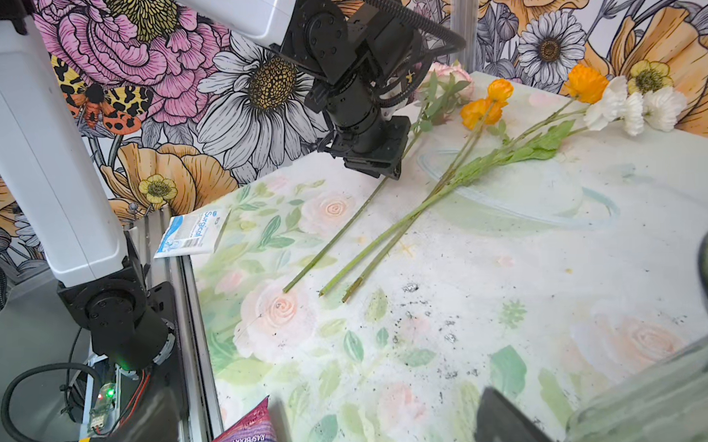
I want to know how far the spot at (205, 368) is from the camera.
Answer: The spot at (205, 368) sits 14.5 inches from the camera.
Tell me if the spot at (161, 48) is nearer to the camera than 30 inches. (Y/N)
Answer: Y
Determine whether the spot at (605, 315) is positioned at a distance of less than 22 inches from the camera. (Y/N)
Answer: Y
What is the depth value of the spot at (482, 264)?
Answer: From the viewpoint of this photo, the spot at (482, 264) is 15.9 inches away.
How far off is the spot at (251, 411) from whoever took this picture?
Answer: Seen from the camera, the spot at (251, 411) lies at a depth of 12.8 inches.
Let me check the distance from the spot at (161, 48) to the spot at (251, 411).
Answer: Going straight from the spot at (161, 48) to the spot at (251, 411) covers 20.2 inches.
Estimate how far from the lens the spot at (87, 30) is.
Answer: The depth at the spot at (87, 30) is 17.3 inches.
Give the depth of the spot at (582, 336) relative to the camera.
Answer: The z-distance from the camera to the spot at (582, 336) is 13.0 inches.
